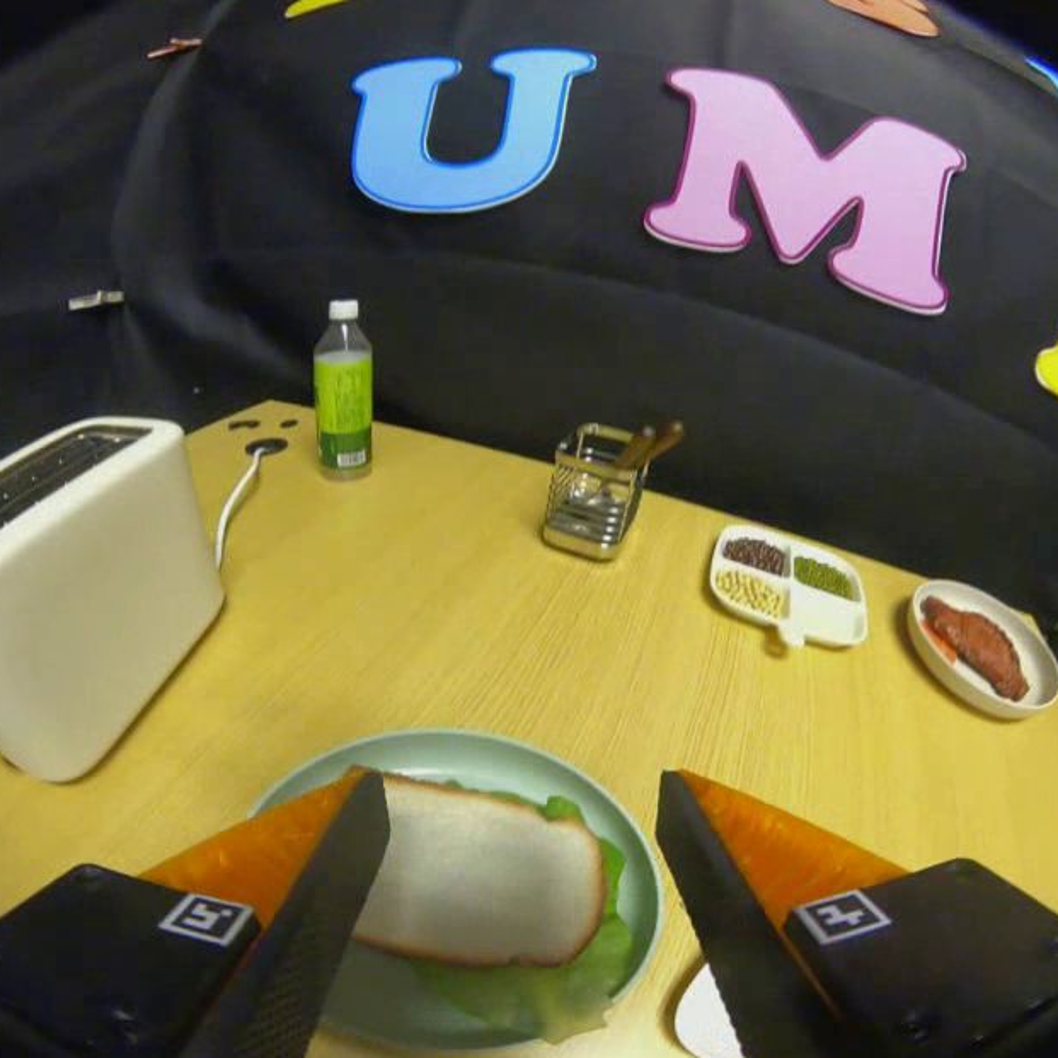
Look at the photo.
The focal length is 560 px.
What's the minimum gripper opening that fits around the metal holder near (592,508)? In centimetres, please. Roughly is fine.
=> Approximately 8 centimetres
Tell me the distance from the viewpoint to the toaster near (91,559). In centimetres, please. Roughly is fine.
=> Approximately 22 centimetres
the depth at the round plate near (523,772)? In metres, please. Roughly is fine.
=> Approximately 0.28 metres
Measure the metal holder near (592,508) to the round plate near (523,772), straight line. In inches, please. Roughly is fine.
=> Approximately 12 inches
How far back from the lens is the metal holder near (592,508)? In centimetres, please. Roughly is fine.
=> Approximately 50 centimetres
